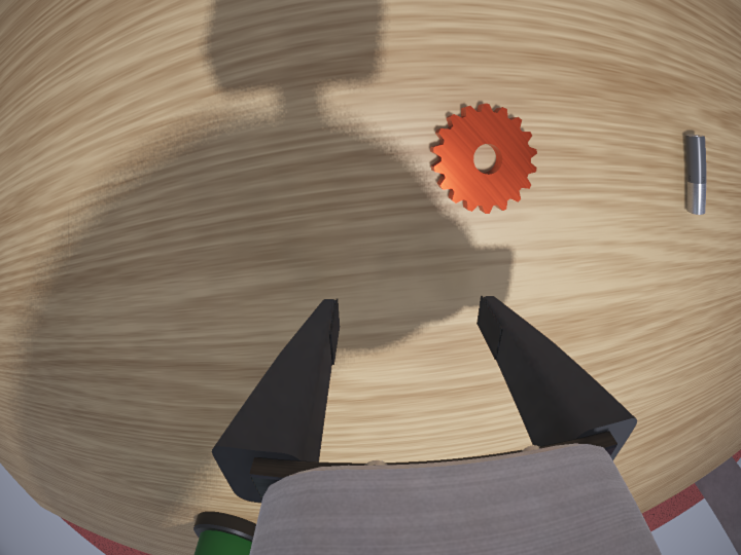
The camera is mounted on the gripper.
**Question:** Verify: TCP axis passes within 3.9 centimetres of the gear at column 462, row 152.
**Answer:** no

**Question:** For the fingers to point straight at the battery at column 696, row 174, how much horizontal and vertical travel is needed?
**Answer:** 18.0 centimetres to the right; 8.3 centimetres up

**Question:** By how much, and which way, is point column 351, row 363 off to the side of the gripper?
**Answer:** 2.9 centimetres to the left

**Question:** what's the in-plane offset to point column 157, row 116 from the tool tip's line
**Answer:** 12.3 centimetres to the left; 9.8 centimetres up

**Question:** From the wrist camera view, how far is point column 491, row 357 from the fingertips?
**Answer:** 7.0 centimetres

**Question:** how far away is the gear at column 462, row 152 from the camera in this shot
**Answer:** 13.5 centimetres

